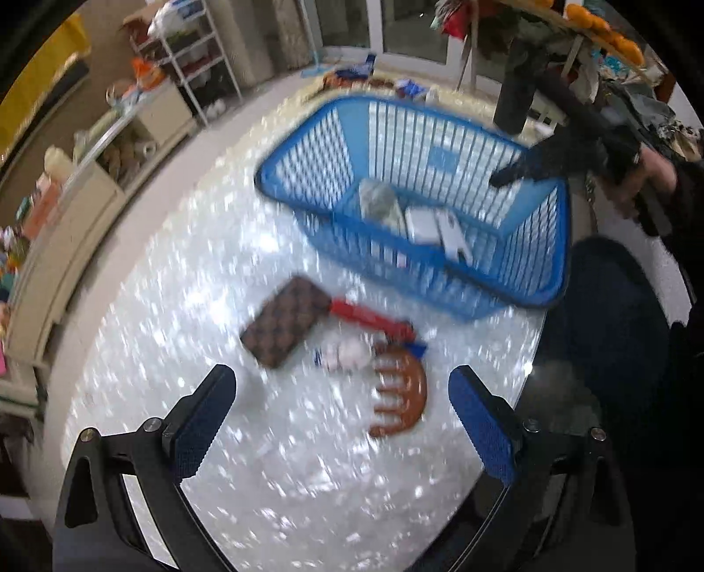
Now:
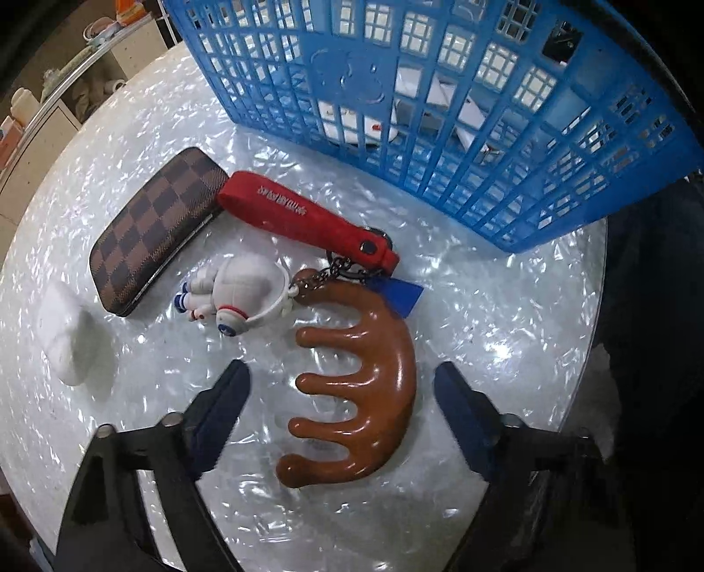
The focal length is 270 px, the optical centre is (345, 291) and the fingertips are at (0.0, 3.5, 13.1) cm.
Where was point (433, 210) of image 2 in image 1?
[432, 302]
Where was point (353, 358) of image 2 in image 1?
[399, 379]
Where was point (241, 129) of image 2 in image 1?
[321, 254]
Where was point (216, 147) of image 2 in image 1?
[310, 269]
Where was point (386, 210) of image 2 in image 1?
[408, 306]
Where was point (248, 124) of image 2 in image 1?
[326, 252]
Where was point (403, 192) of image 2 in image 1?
[416, 295]
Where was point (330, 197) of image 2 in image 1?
[380, 301]
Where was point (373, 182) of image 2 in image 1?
[401, 291]
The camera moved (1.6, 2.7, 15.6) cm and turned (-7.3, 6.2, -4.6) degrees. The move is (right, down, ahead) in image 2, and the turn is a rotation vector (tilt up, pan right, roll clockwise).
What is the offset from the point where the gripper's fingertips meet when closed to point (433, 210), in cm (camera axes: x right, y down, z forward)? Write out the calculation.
In image 1: (432, 302)
Lens distortion: too large to triangulate
Depth by eye ~ 13.9 cm
Right of the camera ~ 4.9 cm
Down from the camera ~ -4.5 cm
From the fingertips = (right, down, depth) - fingertips = (4.9, -4.5, 13.9) - (0.0, 3.5, 13.1) = (4.9, -8.0, 0.8) cm
Is that point where the fingertips would close? no
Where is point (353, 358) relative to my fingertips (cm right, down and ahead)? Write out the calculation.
In image 1: (399, 379)
Lens distortion: too large to triangulate
Depth by eye ~ 12.0 cm
Right of the camera = (x - centre x) * depth / focal length = (353 - 345) * 12.0 / 270 = 0.4 cm
Down from the camera = (y - centre y) * depth / focal length = (358 - 291) * 12.0 / 270 = 3.0 cm
From the fingertips = (right, down, depth) - fingertips = (0.4, 3.0, 12.0) - (0.0, 3.5, 13.1) = (0.4, -0.5, -1.1) cm
Is that point where the fingertips would close? yes
